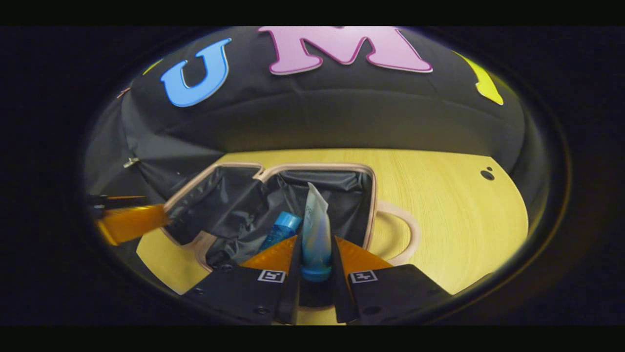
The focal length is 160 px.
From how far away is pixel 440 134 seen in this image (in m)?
0.31

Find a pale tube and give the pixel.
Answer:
(316, 230)

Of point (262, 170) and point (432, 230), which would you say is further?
point (262, 170)

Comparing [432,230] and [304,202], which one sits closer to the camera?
[432,230]

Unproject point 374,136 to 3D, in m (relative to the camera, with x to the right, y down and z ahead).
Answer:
(0.168, -0.134, 0.386)

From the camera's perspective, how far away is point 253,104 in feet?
1.14

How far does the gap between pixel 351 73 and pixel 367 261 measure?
36.2 centimetres

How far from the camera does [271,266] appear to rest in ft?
0.27

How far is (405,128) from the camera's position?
0.34 metres

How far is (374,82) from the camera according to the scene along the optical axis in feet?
0.84

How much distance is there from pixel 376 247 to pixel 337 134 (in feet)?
1.08

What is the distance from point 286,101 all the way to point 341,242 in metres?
0.36

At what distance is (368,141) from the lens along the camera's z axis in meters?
0.40

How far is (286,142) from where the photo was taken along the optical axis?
461mm

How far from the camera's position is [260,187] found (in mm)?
301

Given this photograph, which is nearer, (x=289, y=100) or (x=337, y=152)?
(x=289, y=100)

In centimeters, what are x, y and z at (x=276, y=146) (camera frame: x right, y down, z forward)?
(-11.9, -12.2, 48.5)

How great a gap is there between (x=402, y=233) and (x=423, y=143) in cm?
31.7
